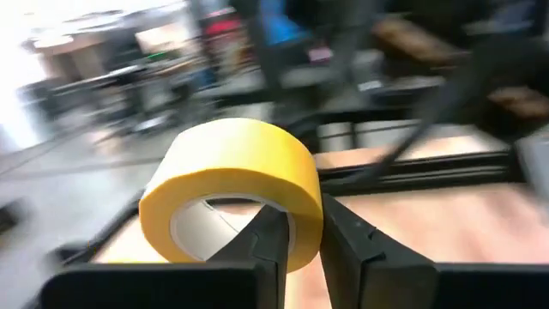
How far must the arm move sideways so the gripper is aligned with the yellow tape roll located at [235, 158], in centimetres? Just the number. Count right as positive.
-2.2

